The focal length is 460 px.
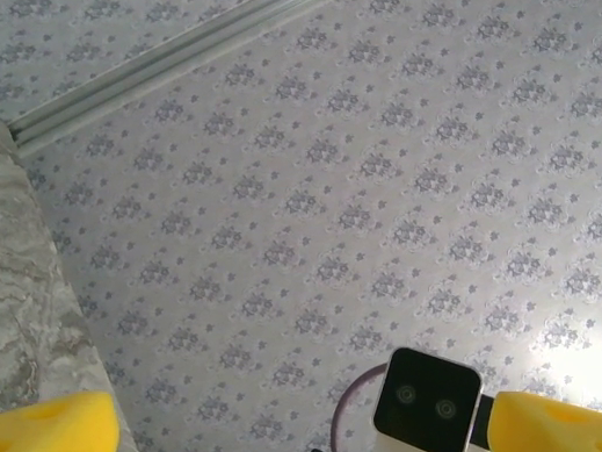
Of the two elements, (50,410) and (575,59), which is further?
(575,59)

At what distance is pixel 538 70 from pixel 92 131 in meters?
0.726

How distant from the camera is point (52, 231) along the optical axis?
0.745 m

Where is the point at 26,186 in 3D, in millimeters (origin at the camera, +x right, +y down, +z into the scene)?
(-407, -58, 666)

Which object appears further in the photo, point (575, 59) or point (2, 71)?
point (575, 59)

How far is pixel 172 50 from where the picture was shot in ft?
2.419

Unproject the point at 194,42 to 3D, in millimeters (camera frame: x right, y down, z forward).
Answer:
(-172, -294, 740)

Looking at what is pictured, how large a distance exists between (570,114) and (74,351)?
797 millimetres

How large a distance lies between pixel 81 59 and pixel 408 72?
50.0 cm

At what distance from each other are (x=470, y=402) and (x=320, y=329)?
505mm

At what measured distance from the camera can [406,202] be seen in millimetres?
705

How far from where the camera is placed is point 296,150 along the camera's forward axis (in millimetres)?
730

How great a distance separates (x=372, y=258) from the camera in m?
0.699

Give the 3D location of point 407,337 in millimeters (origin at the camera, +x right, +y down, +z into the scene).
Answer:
(161, 168, 680)

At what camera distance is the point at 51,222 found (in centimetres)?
74.8

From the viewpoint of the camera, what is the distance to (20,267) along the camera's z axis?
0.564 m

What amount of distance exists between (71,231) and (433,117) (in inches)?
24.10

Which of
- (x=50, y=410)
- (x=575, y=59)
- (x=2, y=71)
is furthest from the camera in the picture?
(x=575, y=59)

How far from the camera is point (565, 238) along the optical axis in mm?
682

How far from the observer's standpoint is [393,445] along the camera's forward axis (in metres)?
0.204

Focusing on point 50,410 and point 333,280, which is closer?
point 50,410

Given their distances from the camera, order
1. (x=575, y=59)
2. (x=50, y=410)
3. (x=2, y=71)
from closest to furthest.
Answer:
(x=50, y=410)
(x=2, y=71)
(x=575, y=59)

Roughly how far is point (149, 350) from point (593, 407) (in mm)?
672
